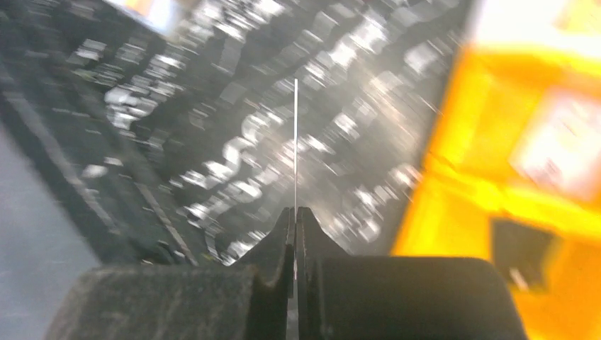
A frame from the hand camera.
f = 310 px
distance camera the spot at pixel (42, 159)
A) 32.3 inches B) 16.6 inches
B
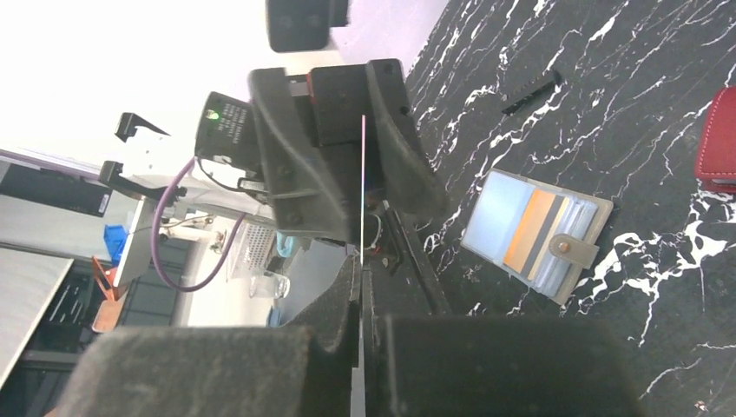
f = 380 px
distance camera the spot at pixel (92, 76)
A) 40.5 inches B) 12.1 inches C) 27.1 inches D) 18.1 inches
C
